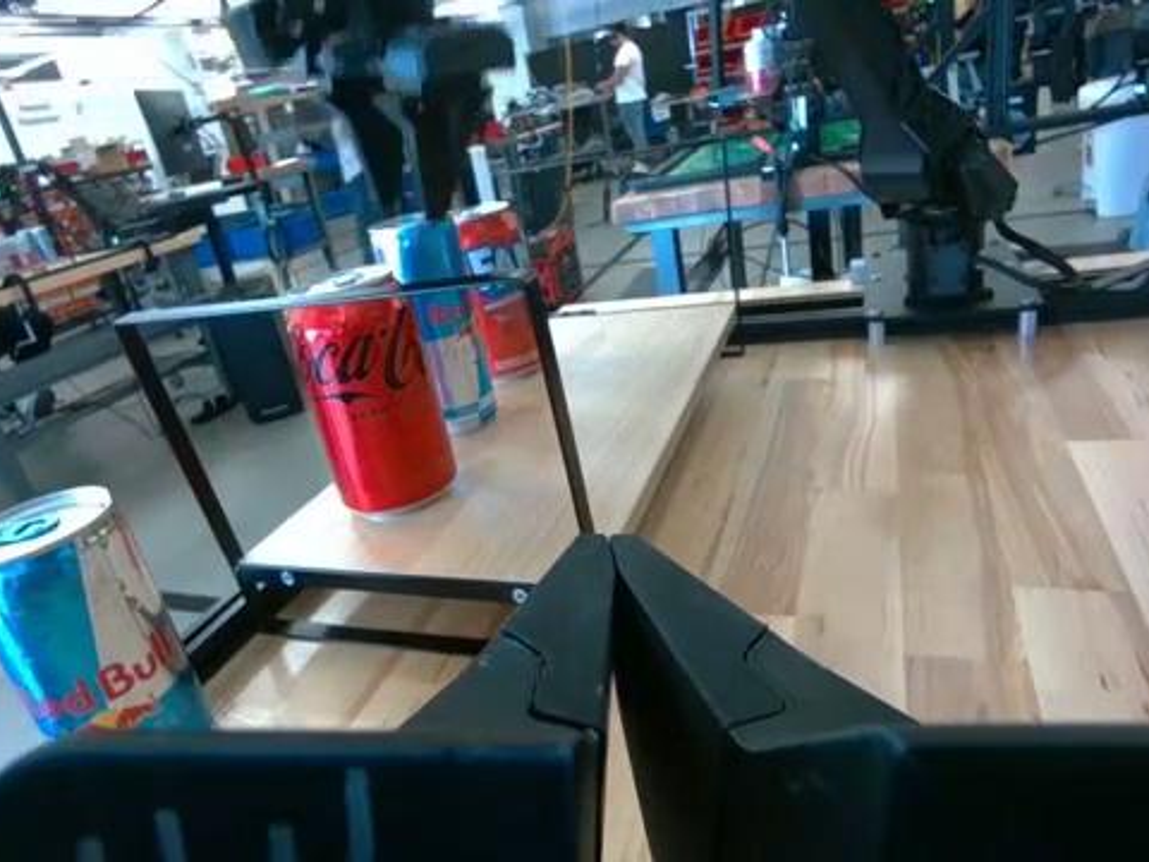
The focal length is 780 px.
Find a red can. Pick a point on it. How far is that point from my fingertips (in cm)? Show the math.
Where the fingertips would meet: at (613, 573), depth ≈ 11.0 cm
Red can: at (357, 345), depth ≈ 37.2 cm
Ahead = object depth - fingertip depth = 37.2 - 11.0 = 26.2 cm
Right of the fingertips ≈ -9.8 cm
Down from the fingertips ≈ -6.3 cm
Straight-line distance = √(ahead² + right² + down²) = √(26.2² + (-9.8)² + (-6.3)²) = 28.7 cm
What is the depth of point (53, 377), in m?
2.994
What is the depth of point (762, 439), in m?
0.517
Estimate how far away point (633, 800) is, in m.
0.274
